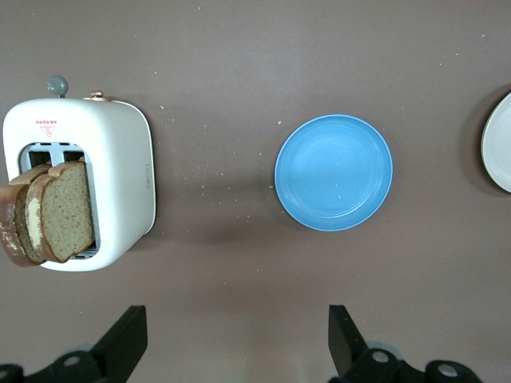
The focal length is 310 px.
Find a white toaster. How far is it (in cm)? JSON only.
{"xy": [57, 131], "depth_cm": 36.2}
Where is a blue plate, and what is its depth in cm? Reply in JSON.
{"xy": [334, 163], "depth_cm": 53.2}
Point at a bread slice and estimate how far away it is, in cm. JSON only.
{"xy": [57, 211], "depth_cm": 33.8}
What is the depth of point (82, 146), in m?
0.368
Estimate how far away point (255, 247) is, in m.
0.575
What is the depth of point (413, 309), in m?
0.611
